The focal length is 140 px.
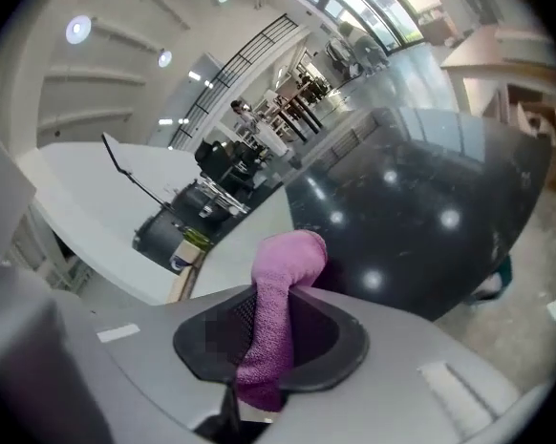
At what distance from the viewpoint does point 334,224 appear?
0.563 ft

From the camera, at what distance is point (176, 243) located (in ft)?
3.94

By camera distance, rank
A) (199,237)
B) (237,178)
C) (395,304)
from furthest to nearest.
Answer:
1. (237,178)
2. (199,237)
3. (395,304)

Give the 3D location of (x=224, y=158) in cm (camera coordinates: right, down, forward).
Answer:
(-58.3, -70.4, 144.0)

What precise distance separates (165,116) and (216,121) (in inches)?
75.39

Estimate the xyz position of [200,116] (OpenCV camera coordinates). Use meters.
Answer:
(-2.791, -3.802, 4.019)

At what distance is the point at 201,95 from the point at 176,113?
108.4cm

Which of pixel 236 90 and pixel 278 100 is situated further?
pixel 236 90

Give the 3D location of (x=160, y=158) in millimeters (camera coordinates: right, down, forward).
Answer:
(-2485, -1308, 2339)

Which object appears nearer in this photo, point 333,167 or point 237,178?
point 333,167

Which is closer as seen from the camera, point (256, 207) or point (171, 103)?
point (256, 207)

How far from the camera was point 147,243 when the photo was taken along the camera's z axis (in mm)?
1033

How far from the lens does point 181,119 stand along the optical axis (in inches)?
153.91

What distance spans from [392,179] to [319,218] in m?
0.10

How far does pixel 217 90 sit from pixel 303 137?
4.15 meters

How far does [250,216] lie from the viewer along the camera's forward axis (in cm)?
45.2

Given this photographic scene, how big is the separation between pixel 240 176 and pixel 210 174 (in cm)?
47.3

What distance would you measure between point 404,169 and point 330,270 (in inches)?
5.65

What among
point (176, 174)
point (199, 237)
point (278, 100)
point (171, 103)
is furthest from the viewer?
point (171, 103)

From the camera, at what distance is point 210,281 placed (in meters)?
0.37

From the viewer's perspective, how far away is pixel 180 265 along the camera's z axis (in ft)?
2.03

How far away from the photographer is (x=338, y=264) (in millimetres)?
136

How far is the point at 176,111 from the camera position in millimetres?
3593
